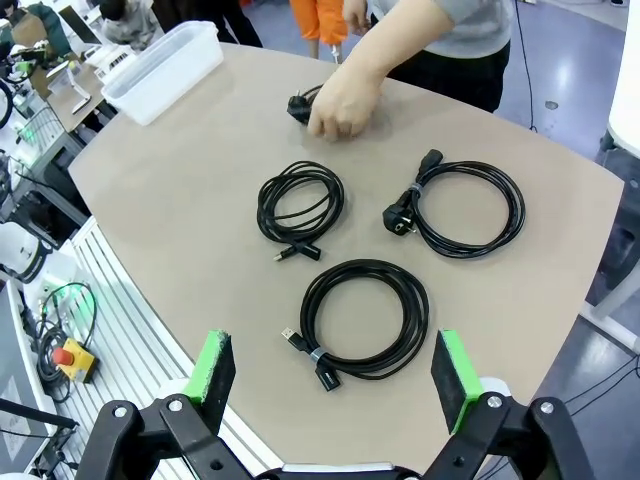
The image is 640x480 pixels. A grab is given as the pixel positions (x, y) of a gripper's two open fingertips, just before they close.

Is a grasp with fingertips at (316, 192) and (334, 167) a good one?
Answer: Yes

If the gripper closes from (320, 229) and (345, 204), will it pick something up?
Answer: No

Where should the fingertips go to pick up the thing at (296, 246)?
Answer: [[256, 236], [284, 219]]

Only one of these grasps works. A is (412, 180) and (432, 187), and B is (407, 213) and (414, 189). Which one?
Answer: A

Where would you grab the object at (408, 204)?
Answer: [[392, 199], [427, 202]]

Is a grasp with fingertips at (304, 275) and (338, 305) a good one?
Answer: Yes

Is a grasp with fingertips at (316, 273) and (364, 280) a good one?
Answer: No

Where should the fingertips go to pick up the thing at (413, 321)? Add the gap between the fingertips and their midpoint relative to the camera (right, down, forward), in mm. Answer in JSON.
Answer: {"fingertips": [[362, 348], [363, 392]], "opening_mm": 53, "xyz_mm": [48, 143, 406]}

